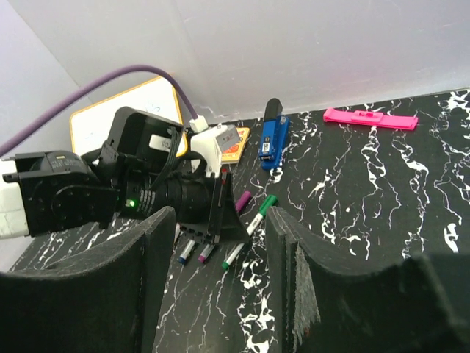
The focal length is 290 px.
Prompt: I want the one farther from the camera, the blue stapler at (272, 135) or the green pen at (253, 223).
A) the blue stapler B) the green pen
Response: A) the blue stapler

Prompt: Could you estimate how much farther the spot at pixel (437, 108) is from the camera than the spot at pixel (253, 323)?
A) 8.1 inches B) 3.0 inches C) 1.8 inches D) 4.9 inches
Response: D) 4.9 inches

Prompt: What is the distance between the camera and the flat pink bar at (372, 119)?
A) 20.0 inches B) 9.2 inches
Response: A) 20.0 inches

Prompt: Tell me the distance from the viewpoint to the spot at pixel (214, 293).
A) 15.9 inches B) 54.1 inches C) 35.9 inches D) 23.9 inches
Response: A) 15.9 inches

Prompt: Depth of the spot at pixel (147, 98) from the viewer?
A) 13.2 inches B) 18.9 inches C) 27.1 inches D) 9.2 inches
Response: C) 27.1 inches

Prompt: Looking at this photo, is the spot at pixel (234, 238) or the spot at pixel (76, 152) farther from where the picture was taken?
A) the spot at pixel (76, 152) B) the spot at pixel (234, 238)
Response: A) the spot at pixel (76, 152)

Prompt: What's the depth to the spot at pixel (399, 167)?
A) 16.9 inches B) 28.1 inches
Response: A) 16.9 inches

